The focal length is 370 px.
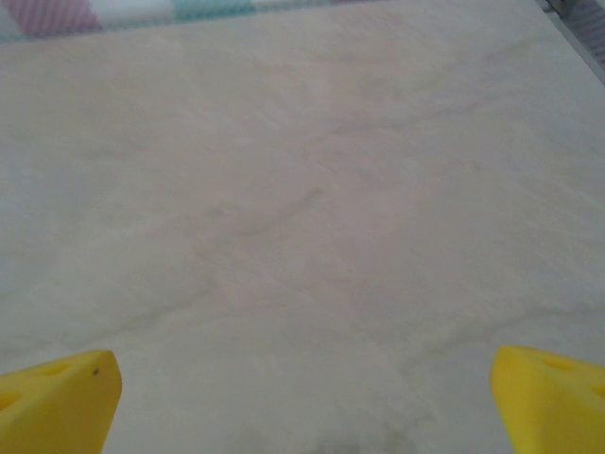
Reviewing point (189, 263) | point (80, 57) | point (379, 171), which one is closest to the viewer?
point (189, 263)

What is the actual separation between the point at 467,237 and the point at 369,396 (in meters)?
0.115

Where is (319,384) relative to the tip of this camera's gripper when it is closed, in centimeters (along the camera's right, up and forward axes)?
(0.9, -4.6, 10.0)

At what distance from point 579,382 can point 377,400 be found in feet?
0.426

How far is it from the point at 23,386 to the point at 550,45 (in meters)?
0.427

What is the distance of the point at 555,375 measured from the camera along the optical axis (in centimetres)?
7.3

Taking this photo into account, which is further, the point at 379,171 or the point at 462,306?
the point at 379,171

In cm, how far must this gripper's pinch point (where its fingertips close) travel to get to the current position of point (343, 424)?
11.0

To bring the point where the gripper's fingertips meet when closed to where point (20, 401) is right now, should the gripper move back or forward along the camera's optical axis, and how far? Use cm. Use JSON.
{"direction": "back", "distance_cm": 2.5}

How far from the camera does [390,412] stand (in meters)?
0.183

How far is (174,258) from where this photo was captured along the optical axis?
238 millimetres

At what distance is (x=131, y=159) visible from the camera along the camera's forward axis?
28.8 centimetres

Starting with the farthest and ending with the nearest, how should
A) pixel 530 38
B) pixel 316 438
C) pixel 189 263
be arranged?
pixel 530 38 > pixel 189 263 > pixel 316 438

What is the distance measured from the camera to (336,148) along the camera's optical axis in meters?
0.280

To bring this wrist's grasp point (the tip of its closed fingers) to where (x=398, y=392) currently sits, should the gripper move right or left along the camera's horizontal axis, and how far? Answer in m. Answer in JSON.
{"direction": "right", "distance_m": 0.049}

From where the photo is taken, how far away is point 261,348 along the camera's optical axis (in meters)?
0.204

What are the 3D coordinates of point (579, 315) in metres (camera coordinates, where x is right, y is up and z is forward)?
(0.154, -0.048, 0.202)

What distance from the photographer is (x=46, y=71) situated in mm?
360

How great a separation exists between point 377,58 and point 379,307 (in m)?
0.236

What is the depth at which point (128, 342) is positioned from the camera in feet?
0.691

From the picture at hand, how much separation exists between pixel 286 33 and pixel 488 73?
0.627 ft

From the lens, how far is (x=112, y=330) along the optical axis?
21.5 cm

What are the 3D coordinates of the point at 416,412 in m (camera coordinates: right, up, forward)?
(0.058, -0.091, 0.182)

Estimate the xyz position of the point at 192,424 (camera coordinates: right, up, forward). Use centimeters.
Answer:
(-5.3, -9.9, 18.6)

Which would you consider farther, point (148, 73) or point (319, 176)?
point (148, 73)

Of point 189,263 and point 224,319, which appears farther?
point 189,263

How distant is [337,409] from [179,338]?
95 millimetres
